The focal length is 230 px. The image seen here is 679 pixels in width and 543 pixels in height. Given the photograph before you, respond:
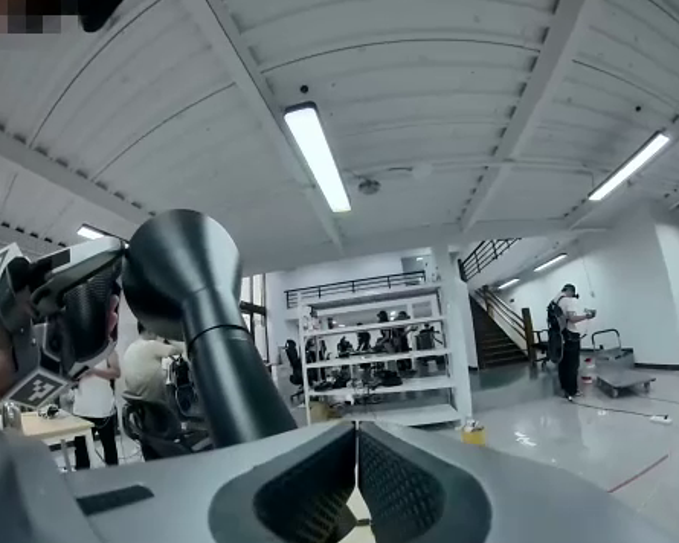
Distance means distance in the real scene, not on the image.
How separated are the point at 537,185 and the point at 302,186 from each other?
2999mm

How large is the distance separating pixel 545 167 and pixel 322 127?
2658 millimetres

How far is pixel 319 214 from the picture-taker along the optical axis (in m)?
2.747

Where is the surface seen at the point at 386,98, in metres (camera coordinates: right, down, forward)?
(0.336, -1.341, 1.587)

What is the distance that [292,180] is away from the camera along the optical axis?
2.412 m

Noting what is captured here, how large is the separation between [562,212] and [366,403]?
4695 mm

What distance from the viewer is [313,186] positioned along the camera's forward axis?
2249mm

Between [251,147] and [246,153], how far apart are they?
9.0 cm

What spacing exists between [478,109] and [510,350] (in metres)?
4.727

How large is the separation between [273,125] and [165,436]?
1.816m

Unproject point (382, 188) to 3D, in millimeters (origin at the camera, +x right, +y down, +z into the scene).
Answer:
(490, -989, 2675)

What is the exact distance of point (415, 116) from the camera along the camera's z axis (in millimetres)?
1739

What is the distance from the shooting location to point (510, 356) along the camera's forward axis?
4.055 metres

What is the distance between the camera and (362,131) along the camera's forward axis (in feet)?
6.230

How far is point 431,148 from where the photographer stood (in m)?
2.079

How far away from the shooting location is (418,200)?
2940 millimetres

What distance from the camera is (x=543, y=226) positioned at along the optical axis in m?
3.203

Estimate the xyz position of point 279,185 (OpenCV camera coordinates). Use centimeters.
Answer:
(-63.9, -93.2, 244.7)

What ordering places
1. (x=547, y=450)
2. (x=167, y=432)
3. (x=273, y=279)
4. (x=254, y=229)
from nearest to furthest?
(x=167, y=432), (x=547, y=450), (x=254, y=229), (x=273, y=279)

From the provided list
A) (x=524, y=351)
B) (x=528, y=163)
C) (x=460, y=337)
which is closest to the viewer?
(x=528, y=163)

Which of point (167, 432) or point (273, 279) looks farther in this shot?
point (273, 279)

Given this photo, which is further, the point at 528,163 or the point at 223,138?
the point at 528,163

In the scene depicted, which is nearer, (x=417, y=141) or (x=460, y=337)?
(x=417, y=141)
